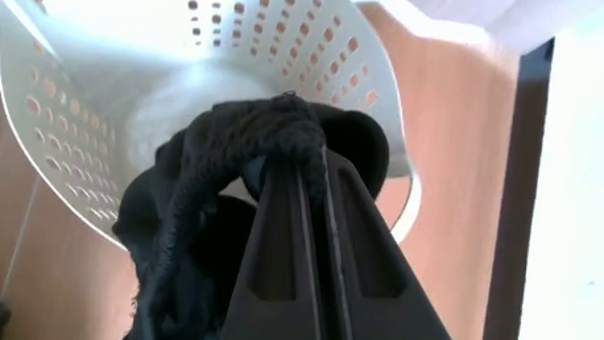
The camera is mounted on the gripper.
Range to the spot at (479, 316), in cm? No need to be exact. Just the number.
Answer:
79
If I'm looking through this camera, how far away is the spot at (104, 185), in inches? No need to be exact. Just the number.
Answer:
22
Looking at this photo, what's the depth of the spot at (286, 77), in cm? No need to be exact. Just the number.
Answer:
73
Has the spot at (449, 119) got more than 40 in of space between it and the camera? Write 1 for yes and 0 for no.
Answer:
0
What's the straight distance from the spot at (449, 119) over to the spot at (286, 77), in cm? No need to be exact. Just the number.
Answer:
36
